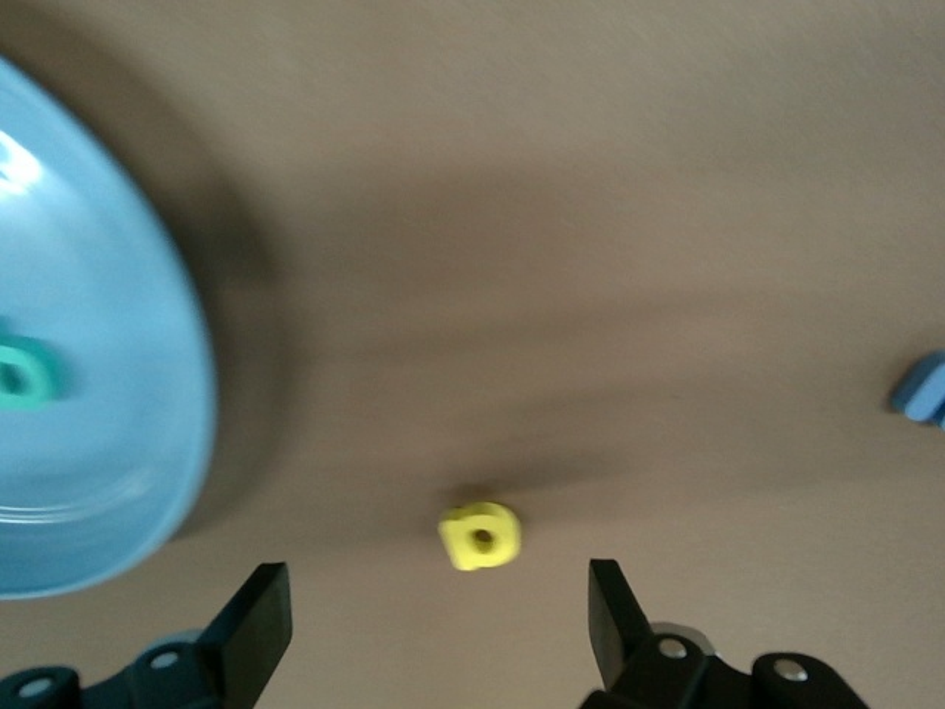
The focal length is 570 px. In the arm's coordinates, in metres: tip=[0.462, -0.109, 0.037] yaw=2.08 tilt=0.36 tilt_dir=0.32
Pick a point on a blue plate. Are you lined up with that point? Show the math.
Blue plate: at (107, 361)
Spot straight below the gripper: (456, 482)
Offset right in the image ≈ -0.113 m
Offset up in the image ≈ 0.049 m
Image right, in the arm's axes = (cos(yaw), sin(yaw)) = (cos(2.08), sin(2.08)) = (-0.487, 0.873)
Image up, in the arm's axes = (-sin(yaw), cos(yaw)) = (-0.873, -0.487)
Move = offset right × image right + offset up × image up = -0.113 × (-0.487, 0.873) + 0.049 × (-0.873, -0.487) = (0.012, -0.123) m
New position = tip + move = (0.462, -0.109) + (0.012, -0.123) = (0.474, -0.232) m
Distance to move = √(0.012² + (-0.123)²) = 0.124 m
Lined up (within 0.02 m)? 0.124 ≥ 0.02, so no
